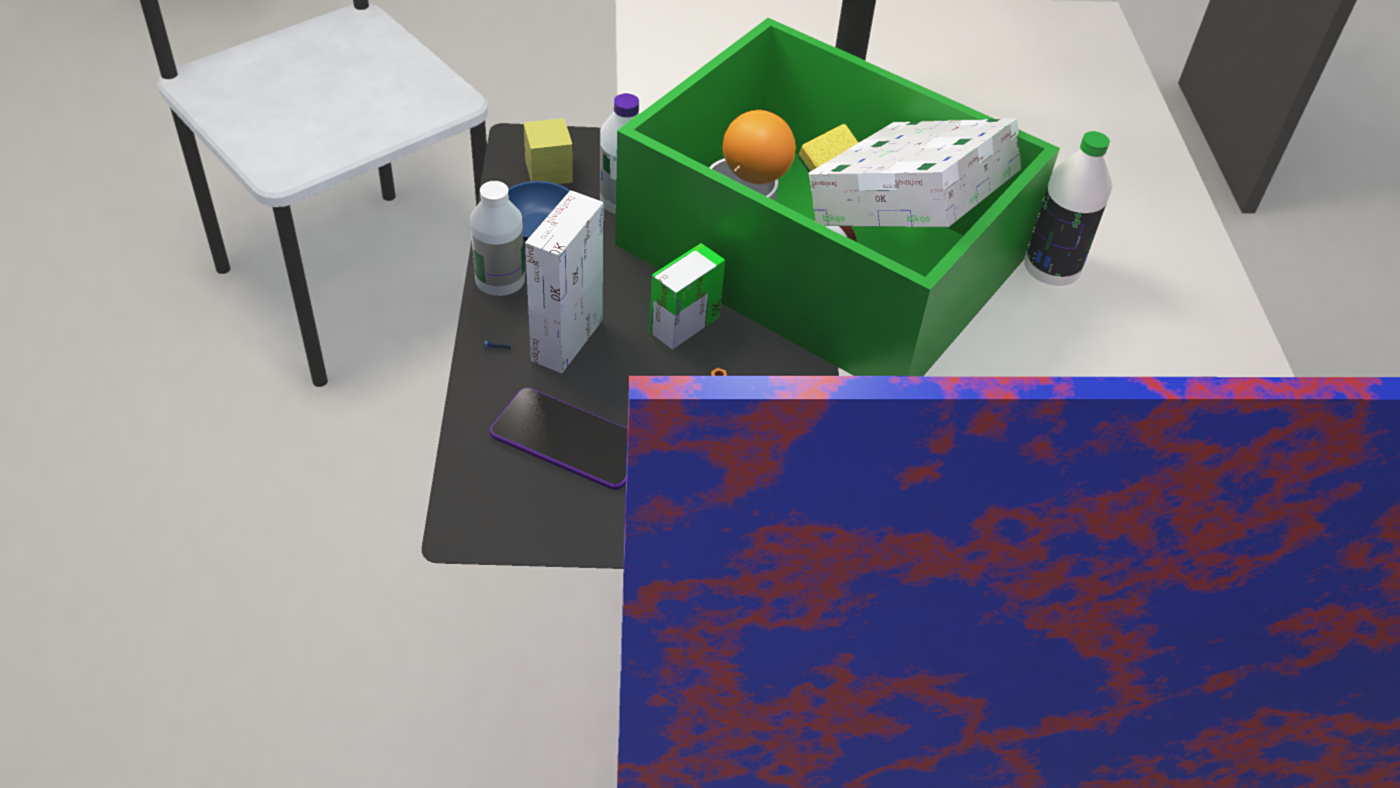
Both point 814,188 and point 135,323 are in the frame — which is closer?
point 814,188

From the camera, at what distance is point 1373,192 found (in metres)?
3.067

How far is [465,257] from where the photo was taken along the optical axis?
8.995 ft

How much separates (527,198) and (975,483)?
0.869 meters

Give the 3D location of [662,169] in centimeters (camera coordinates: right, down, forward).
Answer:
(-4.1, -24.8, 148.1)

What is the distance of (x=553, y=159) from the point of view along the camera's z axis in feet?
5.426

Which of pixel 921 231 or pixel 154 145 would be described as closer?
pixel 921 231

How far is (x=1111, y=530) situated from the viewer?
984 millimetres

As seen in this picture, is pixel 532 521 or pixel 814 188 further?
pixel 814 188

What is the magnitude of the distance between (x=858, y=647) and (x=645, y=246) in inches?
25.61

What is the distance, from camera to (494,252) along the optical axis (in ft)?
4.905

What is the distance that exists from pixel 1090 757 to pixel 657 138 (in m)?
0.812

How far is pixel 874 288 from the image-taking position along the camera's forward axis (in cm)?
139.2

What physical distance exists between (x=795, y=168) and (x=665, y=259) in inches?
10.34

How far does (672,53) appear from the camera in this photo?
1.892 meters

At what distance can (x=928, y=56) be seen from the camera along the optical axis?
1925 mm

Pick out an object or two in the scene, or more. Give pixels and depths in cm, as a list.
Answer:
- box (686, 295): 145.8 cm

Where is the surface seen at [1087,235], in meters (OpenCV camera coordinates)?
(0.451, -0.184, 1.560)
